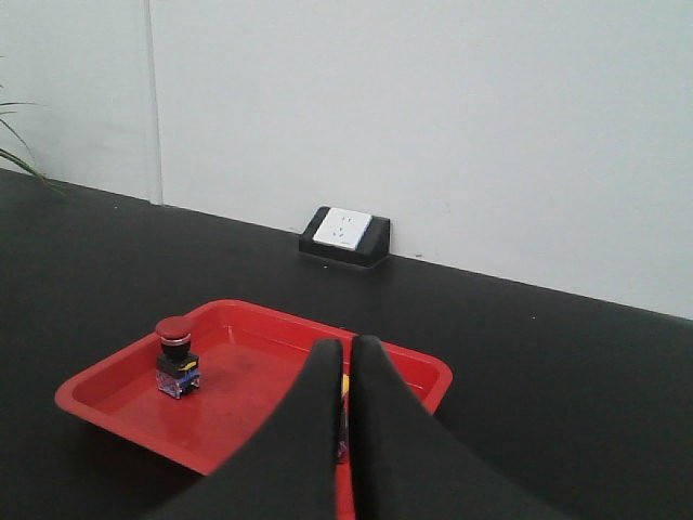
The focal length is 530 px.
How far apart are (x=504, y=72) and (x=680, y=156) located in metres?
0.273

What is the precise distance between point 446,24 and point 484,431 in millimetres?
609

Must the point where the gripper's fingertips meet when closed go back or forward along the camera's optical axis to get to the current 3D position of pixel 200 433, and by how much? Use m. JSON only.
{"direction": "forward", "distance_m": 0.383}

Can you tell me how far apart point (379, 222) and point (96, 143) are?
749mm

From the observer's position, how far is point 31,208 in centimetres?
114.4

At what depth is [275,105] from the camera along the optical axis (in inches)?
40.26

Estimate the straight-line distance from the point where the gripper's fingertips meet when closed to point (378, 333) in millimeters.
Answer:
598

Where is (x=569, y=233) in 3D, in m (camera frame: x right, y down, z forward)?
(0.350, -0.015, 0.846)

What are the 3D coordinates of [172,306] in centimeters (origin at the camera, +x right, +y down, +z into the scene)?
(-24.3, 8.9, 75.4)

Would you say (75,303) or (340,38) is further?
(340,38)

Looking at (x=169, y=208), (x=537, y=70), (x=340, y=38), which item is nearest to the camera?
(x=537, y=70)

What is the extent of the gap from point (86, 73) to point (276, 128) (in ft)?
1.706

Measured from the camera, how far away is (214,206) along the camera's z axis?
45.93 inches

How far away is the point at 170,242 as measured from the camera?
39.19 inches

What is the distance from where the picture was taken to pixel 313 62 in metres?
0.960

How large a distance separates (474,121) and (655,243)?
0.323m

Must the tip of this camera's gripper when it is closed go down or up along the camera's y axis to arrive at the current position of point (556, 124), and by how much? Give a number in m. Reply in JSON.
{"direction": "up", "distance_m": 0.208}

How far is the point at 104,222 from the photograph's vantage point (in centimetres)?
108.4

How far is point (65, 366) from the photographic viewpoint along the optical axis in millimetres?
603

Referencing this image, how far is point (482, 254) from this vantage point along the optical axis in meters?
0.920

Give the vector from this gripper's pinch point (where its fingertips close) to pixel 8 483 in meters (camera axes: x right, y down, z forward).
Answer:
(-0.276, 0.167, 0.320)

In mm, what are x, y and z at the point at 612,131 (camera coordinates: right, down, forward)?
(383, -160, 778)

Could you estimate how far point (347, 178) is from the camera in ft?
3.274

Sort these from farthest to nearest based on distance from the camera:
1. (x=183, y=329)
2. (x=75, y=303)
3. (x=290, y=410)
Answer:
(x=75, y=303), (x=183, y=329), (x=290, y=410)

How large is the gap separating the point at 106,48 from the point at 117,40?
0.040 meters

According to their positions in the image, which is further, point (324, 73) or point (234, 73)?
point (234, 73)

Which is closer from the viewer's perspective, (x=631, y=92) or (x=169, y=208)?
(x=631, y=92)
